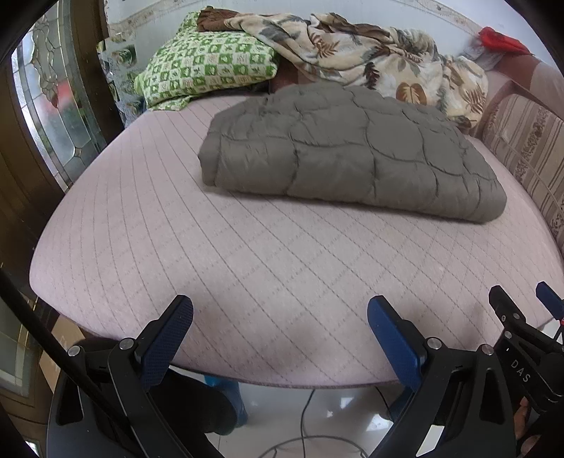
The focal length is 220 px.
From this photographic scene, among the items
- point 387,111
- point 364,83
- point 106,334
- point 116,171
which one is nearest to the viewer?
point 106,334

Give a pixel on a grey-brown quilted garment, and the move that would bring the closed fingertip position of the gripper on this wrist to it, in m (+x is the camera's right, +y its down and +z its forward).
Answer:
(349,155), offset (0.082, -0.130, 0.106)

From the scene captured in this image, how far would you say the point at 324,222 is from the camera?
27.7 cm

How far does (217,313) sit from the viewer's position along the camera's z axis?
206 mm

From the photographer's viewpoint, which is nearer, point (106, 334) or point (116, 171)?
point (106, 334)

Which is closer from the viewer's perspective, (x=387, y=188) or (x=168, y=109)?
(x=387, y=188)

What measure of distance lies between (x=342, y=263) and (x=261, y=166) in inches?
5.84

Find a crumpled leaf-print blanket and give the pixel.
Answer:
[370, 56]

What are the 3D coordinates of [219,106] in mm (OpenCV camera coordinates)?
(-187, -397, 562)

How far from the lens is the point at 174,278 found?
22.7 centimetres

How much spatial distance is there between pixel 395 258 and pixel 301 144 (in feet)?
0.584

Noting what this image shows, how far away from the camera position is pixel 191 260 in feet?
0.793

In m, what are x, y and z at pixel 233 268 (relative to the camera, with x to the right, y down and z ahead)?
(-0.053, 0.036, 0.236)

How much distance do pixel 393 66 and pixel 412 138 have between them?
0.513 metres

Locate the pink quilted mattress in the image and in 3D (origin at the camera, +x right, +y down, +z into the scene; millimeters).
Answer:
(247,254), at (-39, 21, 247)

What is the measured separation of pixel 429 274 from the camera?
0.221 metres

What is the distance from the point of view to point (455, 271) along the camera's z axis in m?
0.220

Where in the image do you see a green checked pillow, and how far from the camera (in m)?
(208, 67), 0.485 m

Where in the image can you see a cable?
[302, 415]

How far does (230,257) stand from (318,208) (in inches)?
5.31

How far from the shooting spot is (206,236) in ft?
0.865

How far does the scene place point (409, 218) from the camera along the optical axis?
28.2cm
